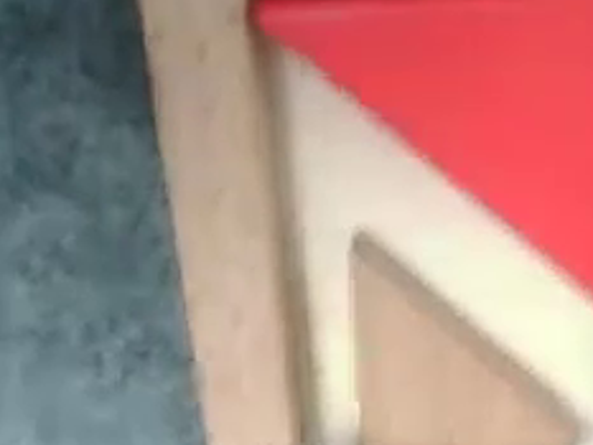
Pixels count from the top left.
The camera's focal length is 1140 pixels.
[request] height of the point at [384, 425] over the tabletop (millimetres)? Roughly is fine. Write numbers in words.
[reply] Zero millimetres
